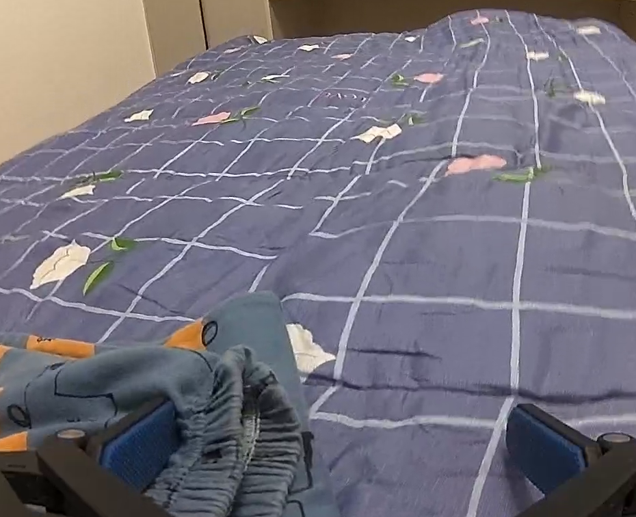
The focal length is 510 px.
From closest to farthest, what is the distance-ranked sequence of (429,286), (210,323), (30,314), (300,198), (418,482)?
1. (418,482)
2. (210,323)
3. (429,286)
4. (30,314)
5. (300,198)

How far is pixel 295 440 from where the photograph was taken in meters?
0.138

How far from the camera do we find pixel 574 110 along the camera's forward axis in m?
0.430

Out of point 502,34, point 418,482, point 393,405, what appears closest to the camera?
point 418,482

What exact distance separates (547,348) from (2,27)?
1.633m

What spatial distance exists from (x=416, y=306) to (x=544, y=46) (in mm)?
745

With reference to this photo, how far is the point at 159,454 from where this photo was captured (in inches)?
4.55

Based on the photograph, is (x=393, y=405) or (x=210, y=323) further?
(x=210, y=323)

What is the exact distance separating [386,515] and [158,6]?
2066 mm

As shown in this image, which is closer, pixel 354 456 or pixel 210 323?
pixel 354 456

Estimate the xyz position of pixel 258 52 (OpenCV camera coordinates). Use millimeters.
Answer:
(-138, -465, 1076)

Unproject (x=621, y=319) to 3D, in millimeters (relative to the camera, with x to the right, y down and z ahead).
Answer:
(124, 24, 180)

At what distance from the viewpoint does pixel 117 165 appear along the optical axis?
478mm

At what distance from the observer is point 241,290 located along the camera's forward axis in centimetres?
26.0

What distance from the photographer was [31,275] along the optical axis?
0.301m

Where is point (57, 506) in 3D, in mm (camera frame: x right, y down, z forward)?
(-49, 44, 76)

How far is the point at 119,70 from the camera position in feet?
5.632

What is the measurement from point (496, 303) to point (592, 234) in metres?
0.080

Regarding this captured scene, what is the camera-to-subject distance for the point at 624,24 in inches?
54.96

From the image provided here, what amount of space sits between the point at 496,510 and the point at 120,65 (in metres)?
1.960

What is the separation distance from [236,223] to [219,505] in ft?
0.764

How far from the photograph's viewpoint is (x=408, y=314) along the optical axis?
0.203 metres

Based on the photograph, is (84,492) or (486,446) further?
(486,446)
